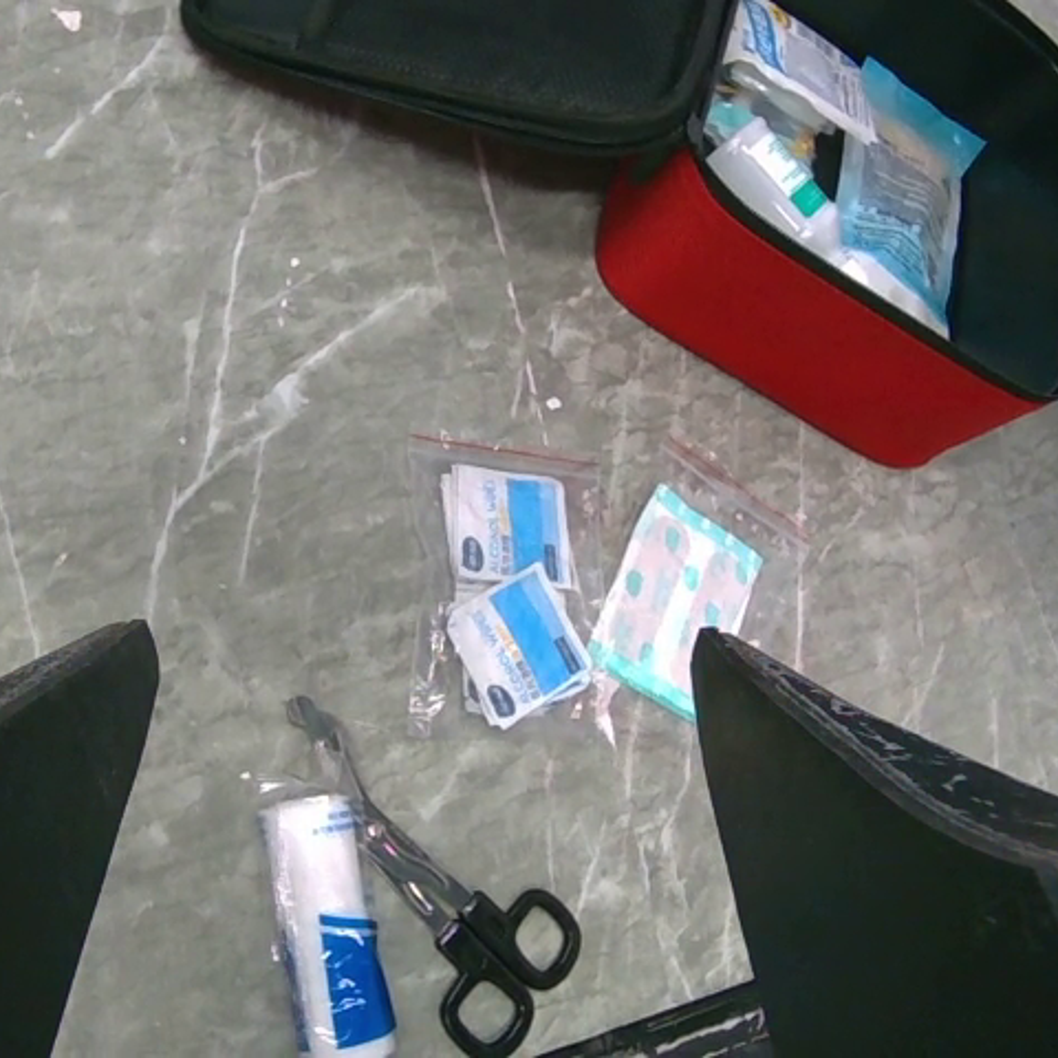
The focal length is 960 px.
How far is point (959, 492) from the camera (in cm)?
51.7
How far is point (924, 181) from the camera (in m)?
0.548
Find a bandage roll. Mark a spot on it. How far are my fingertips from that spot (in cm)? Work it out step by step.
Where the fingertips would meet: pixel (418, 647), depth ≈ 14.9 cm
Bandage roll: pixel (340, 1008), depth ≈ 29.5 cm
Forward = object depth − fingertip depth = 29.5 − 14.9 = 14.6 cm
Right of the fingertips ≈ -3.0 cm
Down from the fingertips ≈ 13.0 cm
Straight-line distance = √(forward² + right² + down²) = √(14.6² + (-3.0)² + 13.0²) = 19.8 cm
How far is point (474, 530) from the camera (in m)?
0.386
